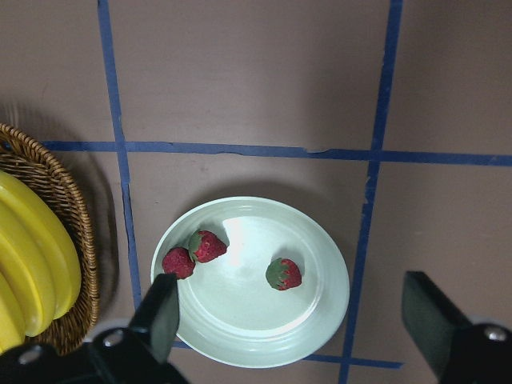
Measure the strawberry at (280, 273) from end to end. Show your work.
True span ≈ 3.1 cm
Endpoints: (266, 279), (297, 268)
Span in pixels = sqrt((297 - 266)^2 + (279 - 268)^2) = 33 px
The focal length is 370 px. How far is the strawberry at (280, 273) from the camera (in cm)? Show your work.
Distance = focal length * true span / span in pixels = 370 * 3.1 / 33 = 34.8 cm
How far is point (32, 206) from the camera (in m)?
0.35
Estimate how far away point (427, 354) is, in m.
0.12
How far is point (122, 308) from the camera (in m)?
0.43
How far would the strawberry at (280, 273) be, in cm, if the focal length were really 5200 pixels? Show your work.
Distance = focal length * true span / span in pixels = 5200 * 3.1 / 33 = 488.5 cm
